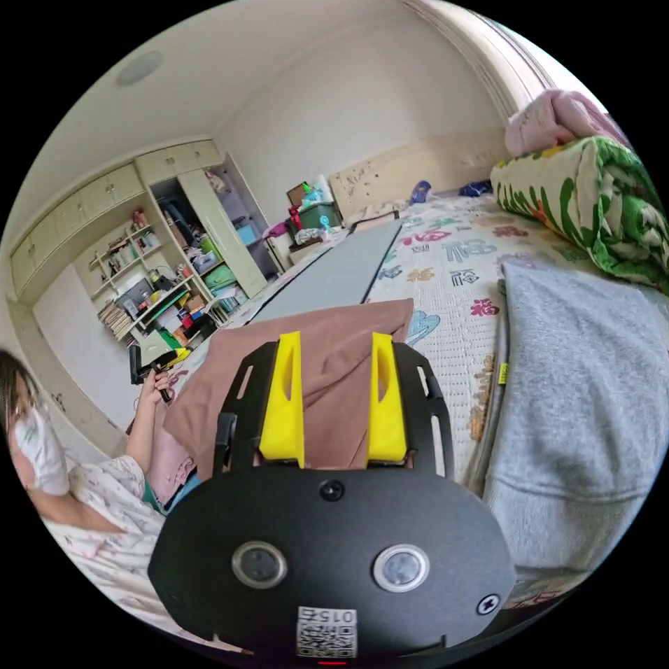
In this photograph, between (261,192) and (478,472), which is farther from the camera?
(261,192)

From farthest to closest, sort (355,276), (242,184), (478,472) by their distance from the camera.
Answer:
(242,184), (355,276), (478,472)

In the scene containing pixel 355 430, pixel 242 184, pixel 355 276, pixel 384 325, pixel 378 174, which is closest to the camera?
pixel 355 430

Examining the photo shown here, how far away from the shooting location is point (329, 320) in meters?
0.42

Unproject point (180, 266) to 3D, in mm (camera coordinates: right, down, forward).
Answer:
(-2068, -935, 2109)

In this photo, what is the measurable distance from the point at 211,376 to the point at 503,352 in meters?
0.62

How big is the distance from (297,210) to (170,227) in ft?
5.76

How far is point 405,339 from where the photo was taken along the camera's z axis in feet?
1.03

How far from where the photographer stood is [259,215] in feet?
8.96

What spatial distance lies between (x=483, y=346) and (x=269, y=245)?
2865 millimetres

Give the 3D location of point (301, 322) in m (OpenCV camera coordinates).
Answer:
(-0.080, -0.030, 0.480)

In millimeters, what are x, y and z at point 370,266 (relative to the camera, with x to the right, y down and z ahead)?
(124, -235, 654)

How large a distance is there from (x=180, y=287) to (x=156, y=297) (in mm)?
377

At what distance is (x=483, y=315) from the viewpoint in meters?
0.27

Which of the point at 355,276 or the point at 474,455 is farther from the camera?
the point at 355,276

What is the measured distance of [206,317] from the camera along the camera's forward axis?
90.88 inches

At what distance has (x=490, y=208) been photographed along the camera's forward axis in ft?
2.48

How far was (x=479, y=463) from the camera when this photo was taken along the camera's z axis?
128 millimetres

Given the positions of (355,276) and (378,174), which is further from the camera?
(378,174)

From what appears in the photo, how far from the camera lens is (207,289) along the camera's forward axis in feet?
7.57

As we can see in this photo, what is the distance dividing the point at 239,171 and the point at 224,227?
968 mm

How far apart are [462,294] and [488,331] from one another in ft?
0.38

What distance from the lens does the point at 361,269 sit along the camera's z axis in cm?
65.9
